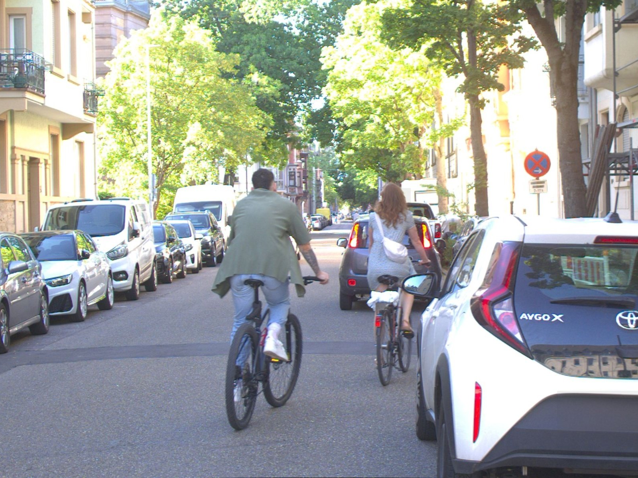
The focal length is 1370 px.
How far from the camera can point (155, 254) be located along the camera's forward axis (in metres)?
27.4

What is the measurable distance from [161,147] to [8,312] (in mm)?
43090

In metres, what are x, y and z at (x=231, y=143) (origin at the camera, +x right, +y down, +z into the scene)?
(-3.97, -4.29, 61.79)

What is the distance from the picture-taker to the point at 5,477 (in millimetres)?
8148

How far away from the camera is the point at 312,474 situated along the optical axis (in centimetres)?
801

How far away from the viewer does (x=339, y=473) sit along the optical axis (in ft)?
26.4

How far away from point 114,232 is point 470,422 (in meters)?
20.6

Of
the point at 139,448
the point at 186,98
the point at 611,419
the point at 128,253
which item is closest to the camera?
the point at 611,419

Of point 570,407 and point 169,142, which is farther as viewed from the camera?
point 169,142

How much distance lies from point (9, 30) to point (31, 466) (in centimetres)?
2735

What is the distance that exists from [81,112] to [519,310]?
106 ft

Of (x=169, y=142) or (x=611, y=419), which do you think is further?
(x=169, y=142)

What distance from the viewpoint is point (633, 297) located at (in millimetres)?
6214

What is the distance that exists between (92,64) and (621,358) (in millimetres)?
34292

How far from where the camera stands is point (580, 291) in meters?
6.30

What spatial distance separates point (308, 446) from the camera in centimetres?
902

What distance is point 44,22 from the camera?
34.5m

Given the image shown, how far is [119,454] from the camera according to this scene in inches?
350

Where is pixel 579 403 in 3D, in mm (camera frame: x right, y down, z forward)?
(1178, 737, 6168)

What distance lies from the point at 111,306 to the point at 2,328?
858 cm

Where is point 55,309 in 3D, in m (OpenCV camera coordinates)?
(-3.65, 0.97, 18.91)

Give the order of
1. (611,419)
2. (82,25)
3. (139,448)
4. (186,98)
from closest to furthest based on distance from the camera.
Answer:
(611,419)
(139,448)
(82,25)
(186,98)

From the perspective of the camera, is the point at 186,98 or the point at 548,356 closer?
the point at 548,356
